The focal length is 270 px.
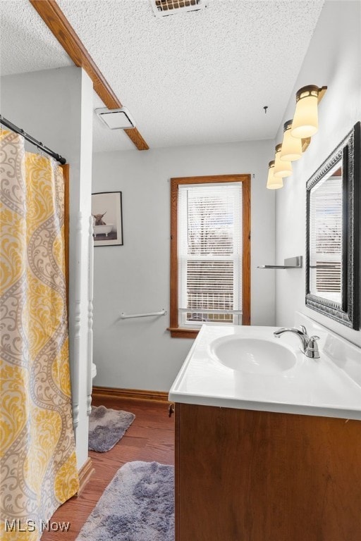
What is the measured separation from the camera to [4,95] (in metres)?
1.66

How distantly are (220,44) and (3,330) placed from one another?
1.77 m

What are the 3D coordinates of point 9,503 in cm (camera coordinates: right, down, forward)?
(-70, 95, 111)

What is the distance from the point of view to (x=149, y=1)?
1.21 meters

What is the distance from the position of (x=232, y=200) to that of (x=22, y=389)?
84.6 inches

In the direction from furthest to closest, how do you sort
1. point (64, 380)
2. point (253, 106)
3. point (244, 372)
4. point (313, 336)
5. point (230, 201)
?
point (230, 201), point (253, 106), point (64, 380), point (313, 336), point (244, 372)

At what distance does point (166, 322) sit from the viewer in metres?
2.62

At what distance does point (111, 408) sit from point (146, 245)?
1.55m

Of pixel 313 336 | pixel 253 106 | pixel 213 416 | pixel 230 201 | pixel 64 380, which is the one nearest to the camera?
pixel 213 416

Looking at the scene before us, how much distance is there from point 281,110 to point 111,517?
2778 millimetres

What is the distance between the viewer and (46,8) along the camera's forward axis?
4.04ft

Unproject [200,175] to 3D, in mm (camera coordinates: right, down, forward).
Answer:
(190, -906, 2580)

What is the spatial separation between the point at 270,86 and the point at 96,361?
272cm

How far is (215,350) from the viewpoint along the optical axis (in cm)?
136

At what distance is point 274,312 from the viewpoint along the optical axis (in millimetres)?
2451

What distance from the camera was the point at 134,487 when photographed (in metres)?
1.57

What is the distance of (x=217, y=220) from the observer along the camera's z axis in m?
2.57

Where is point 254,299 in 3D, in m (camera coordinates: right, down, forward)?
(0.67, 0.27, 2.48)

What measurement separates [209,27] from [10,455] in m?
2.16

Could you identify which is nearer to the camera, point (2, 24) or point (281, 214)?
point (2, 24)

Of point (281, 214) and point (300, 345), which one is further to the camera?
point (281, 214)

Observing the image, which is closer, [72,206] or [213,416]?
[213,416]

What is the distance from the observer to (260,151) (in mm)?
2488
